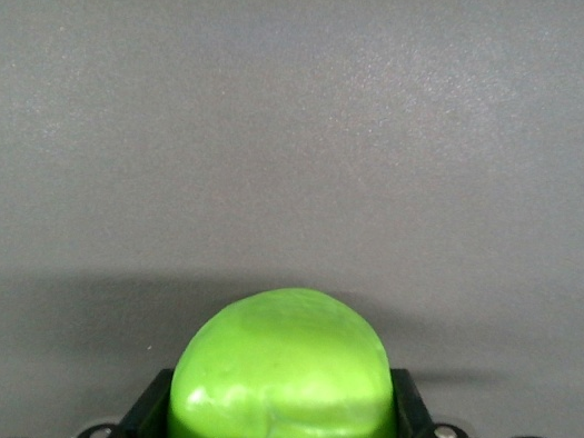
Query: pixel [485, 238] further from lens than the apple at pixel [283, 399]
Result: Yes.
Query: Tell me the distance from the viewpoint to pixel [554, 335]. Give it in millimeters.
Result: Pixel [554, 335] sits about 178 millimeters away.
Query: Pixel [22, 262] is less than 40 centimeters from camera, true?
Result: Yes.
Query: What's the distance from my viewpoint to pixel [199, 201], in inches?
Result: Its depth is about 7.1 inches.
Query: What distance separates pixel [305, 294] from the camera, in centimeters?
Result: Roughly 14.7 centimeters.
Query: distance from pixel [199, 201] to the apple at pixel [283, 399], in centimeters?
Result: 9.4 centimeters or so.
